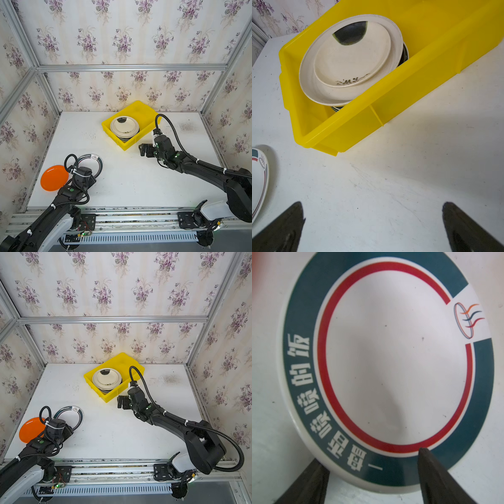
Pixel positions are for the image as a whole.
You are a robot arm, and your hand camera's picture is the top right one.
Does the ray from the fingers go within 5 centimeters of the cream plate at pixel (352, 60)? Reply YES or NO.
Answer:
NO
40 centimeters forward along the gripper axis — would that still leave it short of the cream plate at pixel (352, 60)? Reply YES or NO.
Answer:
NO
